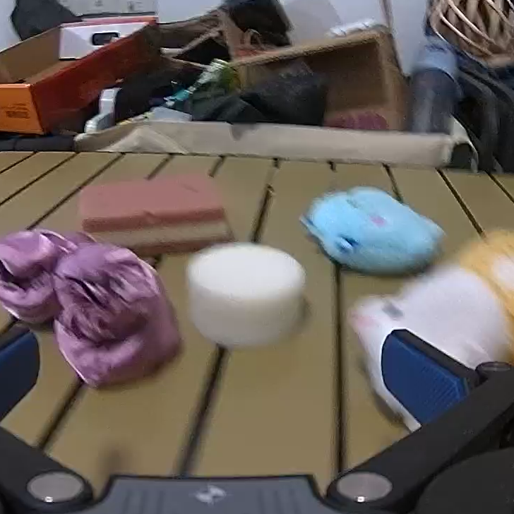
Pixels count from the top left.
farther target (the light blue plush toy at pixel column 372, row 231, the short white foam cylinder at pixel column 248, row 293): The light blue plush toy
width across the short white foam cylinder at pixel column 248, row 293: 61 mm
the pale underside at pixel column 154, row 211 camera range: 353 mm
